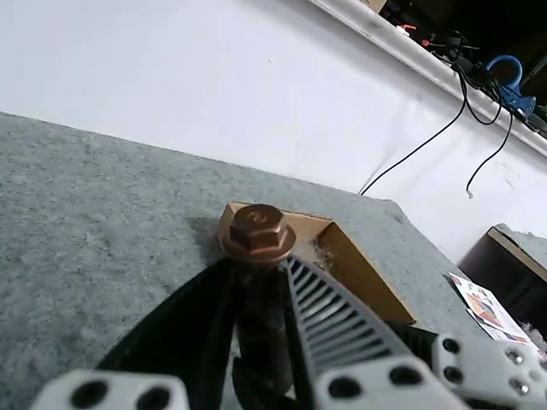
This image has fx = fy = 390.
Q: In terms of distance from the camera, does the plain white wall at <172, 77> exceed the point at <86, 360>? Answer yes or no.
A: Yes.
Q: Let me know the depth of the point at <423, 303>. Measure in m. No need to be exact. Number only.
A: 0.44
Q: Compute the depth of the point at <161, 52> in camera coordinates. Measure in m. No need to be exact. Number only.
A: 0.42
